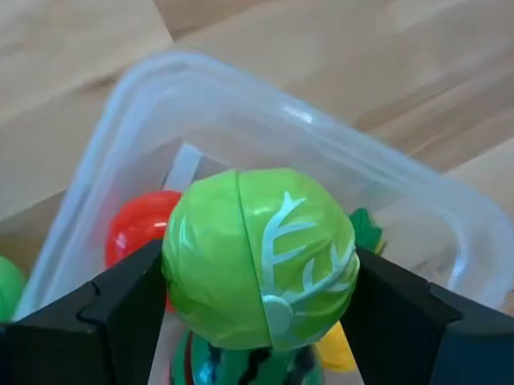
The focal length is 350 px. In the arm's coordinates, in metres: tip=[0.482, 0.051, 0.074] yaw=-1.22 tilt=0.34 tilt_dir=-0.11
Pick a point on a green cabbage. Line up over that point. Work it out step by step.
Green cabbage: pixel (260, 257)
Where the gripper would land: (255, 256)
Gap right in the picture: about -0.006 m
Gap up in the picture: about 0.007 m
Picture right, in the arm's axes = (cos(yaw), sin(yaw)) = (cos(-1.22), sin(-1.22)) = (0.344, -0.939)
Picture up, in the arm's axes = (-sin(yaw), cos(yaw)) = (0.939, 0.344)
Move = gap right * picture right + gap up * picture up = -0.006 * (0.344, -0.939) + 0.007 * (0.939, 0.344) = (0.005, 0.008) m
Target = tip + move = (0.482, 0.051) + (0.005, 0.008) = (0.487, 0.059) m
Length of the move = sqrt(0.005^2 + 0.008^2) = 0.009 m
Already lined up (within 0.02 m)? 0.009 < 0.02, so yes
